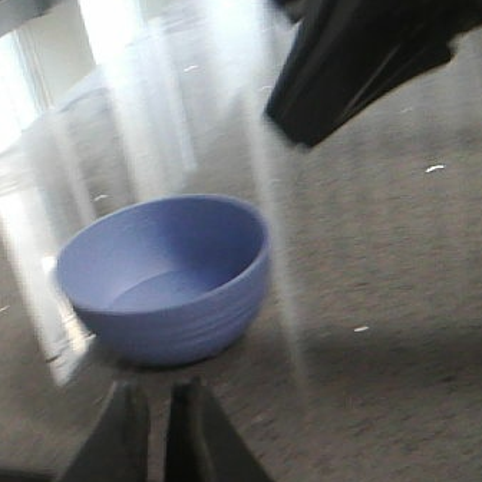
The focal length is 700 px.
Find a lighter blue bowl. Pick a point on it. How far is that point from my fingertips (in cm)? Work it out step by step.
Where the fingertips would meet: at (157, 432), depth ~ 11.6 cm
Lighter blue bowl: at (164, 277), depth ~ 51.4 cm
Ahead = object depth - fingertip depth = 51.4 - 11.6 = 39.8 cm
Right of the fingertips ~ 0.3 cm
Down from the fingertips ~ 0.1 cm
Total distance = sqrt(ahead**2 + right**2 + down**2) = sqrt(39.8**2 + 0.3**2 + 0.1**2) = 39.8 cm
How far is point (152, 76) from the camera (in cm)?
106.2
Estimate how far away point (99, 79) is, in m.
1.110
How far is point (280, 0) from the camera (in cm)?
33.4
